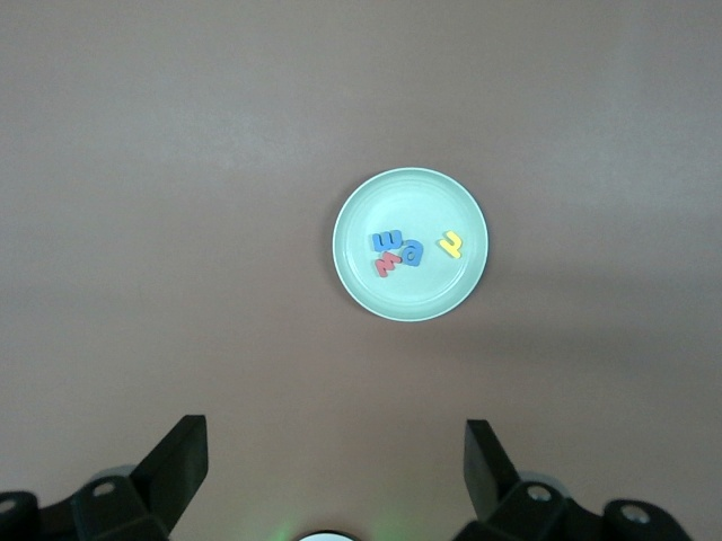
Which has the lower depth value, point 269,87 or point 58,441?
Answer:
Point 269,87.
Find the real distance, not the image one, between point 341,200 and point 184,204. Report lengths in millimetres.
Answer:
The distance is about 209mm.
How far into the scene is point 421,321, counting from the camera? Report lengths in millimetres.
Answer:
Roughly 606mm from the viewpoint.
